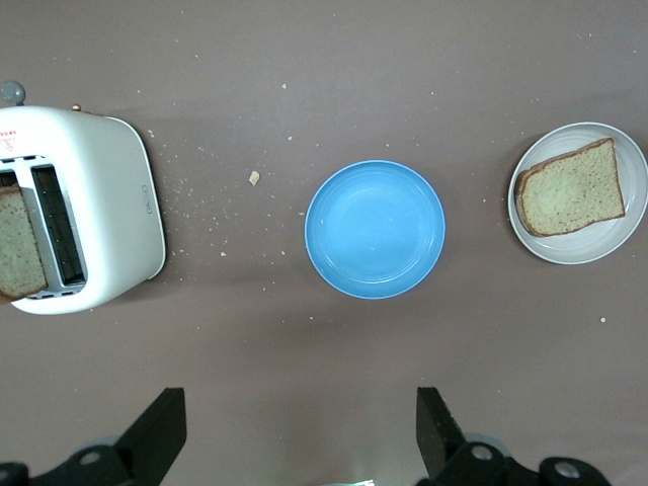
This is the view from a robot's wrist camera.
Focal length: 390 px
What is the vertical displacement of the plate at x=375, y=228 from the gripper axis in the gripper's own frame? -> up by 2.1 inches
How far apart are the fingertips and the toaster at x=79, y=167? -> 14.6 inches
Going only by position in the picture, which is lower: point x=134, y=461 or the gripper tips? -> point x=134, y=461
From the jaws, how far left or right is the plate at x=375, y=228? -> right by 3.1 inches
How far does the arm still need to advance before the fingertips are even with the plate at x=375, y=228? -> 16.2 inches
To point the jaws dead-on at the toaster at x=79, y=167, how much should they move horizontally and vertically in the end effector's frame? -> left by 9.7 inches / up by 4.9 inches
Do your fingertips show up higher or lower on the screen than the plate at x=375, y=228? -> lower
